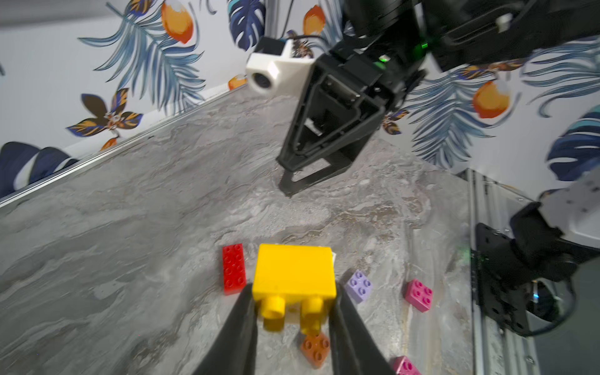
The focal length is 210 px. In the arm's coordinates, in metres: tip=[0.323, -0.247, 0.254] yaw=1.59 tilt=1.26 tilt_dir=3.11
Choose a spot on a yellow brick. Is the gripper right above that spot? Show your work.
Yellow brick: pixel (293, 276)
Spot straight below the gripper: (295, 296)
Offset right in the picture ≈ -0.003 m
Offset up in the picture ≈ 0.002 m
Picture right, in the arm's axes = (cos(yaw), sin(yaw)) = (cos(1.59), sin(1.59)) = (-0.019, 1.000)
Picture up, in the arm's axes = (-sin(yaw), cos(yaw)) = (-1.000, -0.019)
Move = offset right × picture right + offset up × picture up = -0.003 × (-0.019, 1.000) + 0.002 × (-1.000, -0.019) = (-0.002, -0.003) m
New position = tip + move = (0.323, -0.247) + (-0.002, -0.003) = (0.321, -0.250) m
Distance to move = √((-0.002)² + (-0.003)²) = 0.004 m
Lined up (within 0.02 m)? 0.004 < 0.02, so yes
